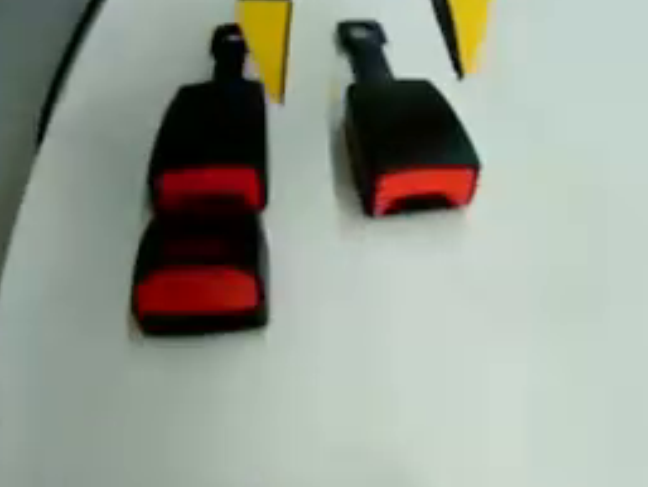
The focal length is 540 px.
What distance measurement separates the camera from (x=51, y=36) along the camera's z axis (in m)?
0.335

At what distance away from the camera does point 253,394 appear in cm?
18.9

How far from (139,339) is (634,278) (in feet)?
0.719

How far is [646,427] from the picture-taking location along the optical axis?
178 millimetres

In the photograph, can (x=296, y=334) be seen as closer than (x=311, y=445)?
No

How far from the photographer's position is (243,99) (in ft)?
0.786

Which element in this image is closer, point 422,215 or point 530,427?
point 530,427

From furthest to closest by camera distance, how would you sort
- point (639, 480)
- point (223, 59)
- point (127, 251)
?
1. point (223, 59)
2. point (127, 251)
3. point (639, 480)

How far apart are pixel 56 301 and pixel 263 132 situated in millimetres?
115

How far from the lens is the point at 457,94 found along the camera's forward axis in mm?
286

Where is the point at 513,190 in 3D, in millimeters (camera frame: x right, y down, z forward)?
(91, -26, 246)

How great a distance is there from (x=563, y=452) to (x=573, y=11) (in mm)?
336

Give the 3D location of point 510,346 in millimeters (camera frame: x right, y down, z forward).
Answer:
(74, 41, 200)

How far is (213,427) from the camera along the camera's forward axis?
182mm

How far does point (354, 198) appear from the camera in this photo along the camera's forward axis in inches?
9.49

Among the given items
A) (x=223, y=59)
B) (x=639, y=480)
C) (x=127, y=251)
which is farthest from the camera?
(x=223, y=59)

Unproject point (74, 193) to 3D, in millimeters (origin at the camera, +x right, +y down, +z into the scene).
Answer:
(-124, -26, 243)

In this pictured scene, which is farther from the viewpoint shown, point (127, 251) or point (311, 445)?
point (127, 251)

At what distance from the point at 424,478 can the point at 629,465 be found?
3.28 inches

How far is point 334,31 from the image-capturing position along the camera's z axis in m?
0.319

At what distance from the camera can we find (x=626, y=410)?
183 millimetres

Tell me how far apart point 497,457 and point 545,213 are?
12.1cm

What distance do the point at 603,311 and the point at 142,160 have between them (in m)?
0.229
